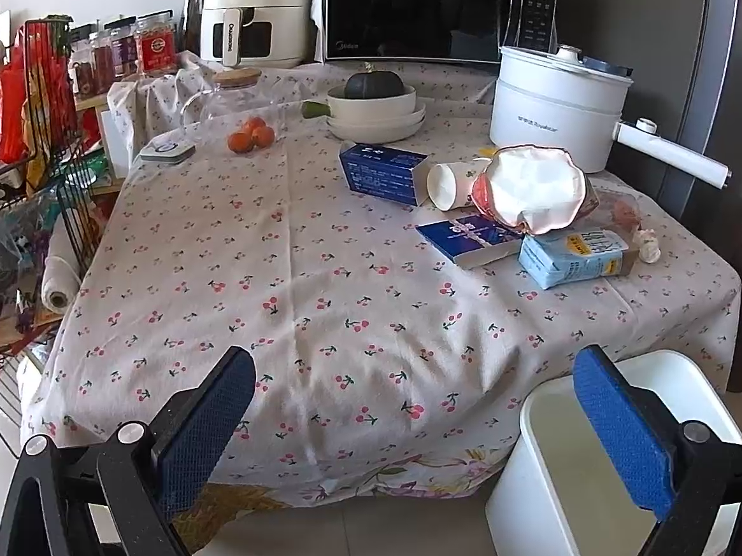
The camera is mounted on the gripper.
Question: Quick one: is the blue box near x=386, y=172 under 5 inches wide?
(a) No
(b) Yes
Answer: b

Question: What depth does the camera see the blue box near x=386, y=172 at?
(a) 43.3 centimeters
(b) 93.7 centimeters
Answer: a

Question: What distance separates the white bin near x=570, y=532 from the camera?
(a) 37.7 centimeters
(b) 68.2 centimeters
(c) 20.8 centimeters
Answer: c

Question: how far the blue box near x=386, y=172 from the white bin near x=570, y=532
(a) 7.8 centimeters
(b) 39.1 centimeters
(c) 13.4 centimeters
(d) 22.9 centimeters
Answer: b

